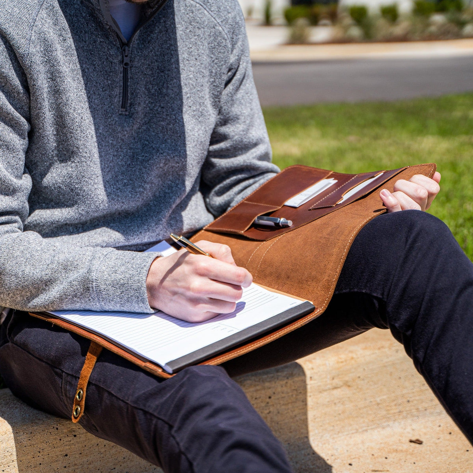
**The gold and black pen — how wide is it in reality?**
1.0 centimetres

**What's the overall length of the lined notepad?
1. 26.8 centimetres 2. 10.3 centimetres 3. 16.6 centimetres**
1.

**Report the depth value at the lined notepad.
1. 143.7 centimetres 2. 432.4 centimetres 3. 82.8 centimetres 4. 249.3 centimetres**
3.

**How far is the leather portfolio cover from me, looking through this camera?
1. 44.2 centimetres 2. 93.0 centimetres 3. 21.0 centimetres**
2.

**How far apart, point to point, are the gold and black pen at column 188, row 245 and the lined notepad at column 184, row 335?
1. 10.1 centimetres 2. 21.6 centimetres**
1.

